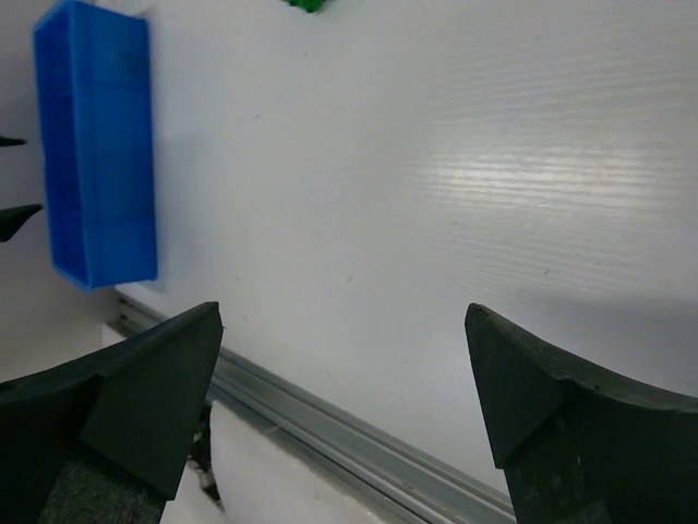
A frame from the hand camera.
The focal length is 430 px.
camera range to the point at x=502, y=137: 0.232 meters
depth reading for the point at x=223, y=304: 0.464 meters
the blue tray near x=98, y=142 depth estimate: 0.505 meters
the point at x=32, y=356 vs the point at x=29, y=488 farther: the point at x=32, y=356
dist the point at x=515, y=336 to the blue tray near x=98, y=142: 0.551 meters
measured depth of the point at x=515, y=336: 0.109 meters
the point at x=240, y=497 depth (from camera): 0.471 meters
